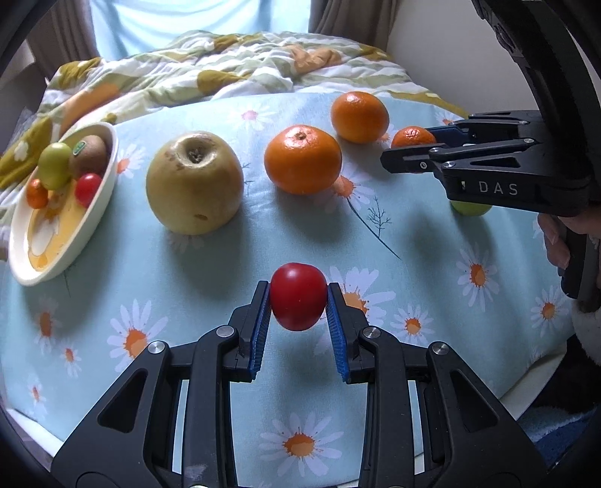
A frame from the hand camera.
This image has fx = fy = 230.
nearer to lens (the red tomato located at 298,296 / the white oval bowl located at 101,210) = the red tomato
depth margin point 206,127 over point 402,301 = 0.066 m
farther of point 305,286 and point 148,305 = point 148,305
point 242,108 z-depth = 0.237 m
